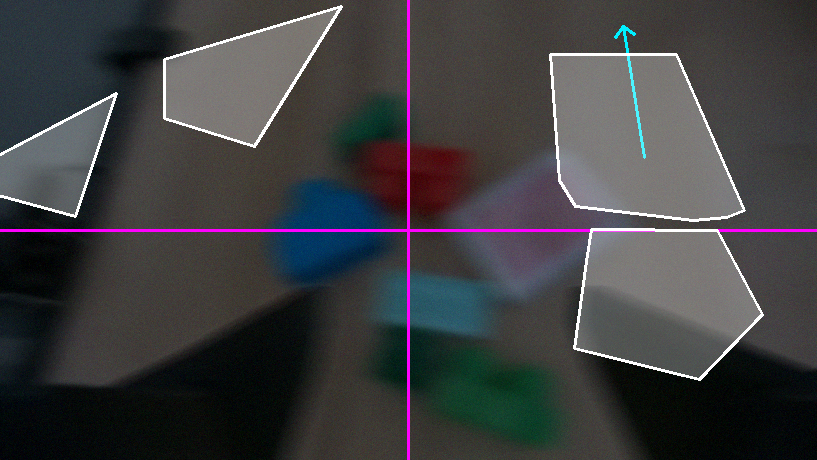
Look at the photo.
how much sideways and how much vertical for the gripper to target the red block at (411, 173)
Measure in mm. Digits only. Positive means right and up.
-10, 1
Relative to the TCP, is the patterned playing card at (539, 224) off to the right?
Yes.
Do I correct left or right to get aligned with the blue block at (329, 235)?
left
